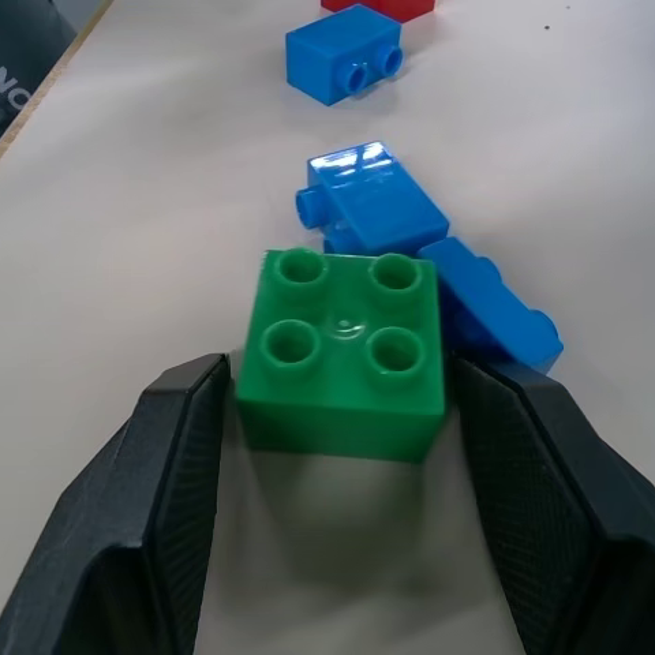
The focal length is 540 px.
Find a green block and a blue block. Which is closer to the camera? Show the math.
Green block: at (343, 378), depth: about 8.3 cm
Blue block: at (345, 51), depth: about 15.5 cm
Depths: 8.3 < 15.5
Closer to the camera: green block
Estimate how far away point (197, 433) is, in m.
0.079
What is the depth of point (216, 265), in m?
0.123
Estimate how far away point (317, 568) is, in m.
0.085
